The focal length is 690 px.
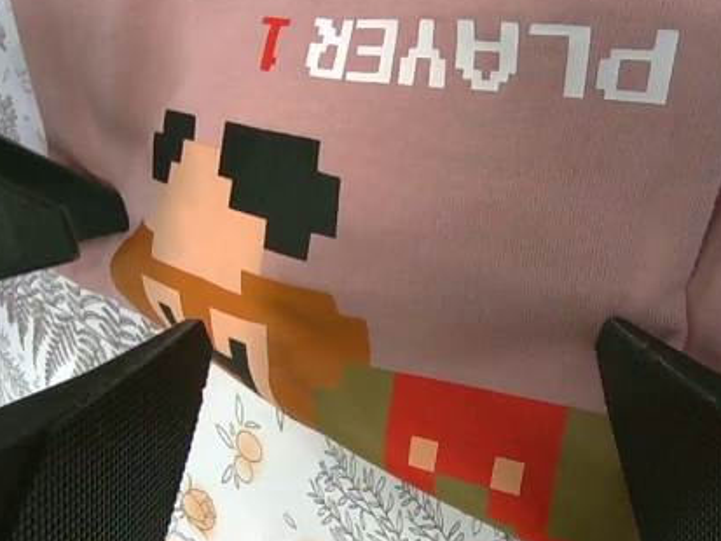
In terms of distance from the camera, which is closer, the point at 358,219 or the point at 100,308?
the point at 358,219

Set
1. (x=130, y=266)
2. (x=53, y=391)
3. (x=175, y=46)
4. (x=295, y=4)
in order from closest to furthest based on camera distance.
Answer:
(x=53, y=391) → (x=295, y=4) → (x=175, y=46) → (x=130, y=266)

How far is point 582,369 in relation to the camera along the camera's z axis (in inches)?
5.52

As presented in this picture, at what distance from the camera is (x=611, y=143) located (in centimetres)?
12.2

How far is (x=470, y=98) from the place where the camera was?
13.0 centimetres

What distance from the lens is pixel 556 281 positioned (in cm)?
13.4

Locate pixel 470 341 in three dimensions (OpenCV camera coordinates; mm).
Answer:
(24, 15, 148)

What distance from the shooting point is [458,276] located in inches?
5.59

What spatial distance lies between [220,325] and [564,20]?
11.5 centimetres

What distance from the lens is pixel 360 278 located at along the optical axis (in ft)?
0.505

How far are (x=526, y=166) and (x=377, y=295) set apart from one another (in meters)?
0.045

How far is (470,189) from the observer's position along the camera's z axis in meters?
0.135

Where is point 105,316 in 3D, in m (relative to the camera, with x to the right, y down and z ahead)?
(-0.104, 0.019, 0.288)

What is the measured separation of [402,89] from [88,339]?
0.214m

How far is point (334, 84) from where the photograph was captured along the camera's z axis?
0.149 m

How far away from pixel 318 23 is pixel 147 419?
0.297 feet

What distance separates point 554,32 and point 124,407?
0.096m

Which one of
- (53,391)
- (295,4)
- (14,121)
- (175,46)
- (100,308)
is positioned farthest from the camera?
(14,121)

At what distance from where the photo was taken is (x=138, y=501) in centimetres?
11.5

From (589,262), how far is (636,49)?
0.040 metres

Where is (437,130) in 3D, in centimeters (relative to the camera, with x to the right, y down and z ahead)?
(1.5, -2.8, 13.5)

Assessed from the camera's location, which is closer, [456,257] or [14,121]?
[456,257]

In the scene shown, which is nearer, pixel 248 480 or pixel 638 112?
pixel 638 112
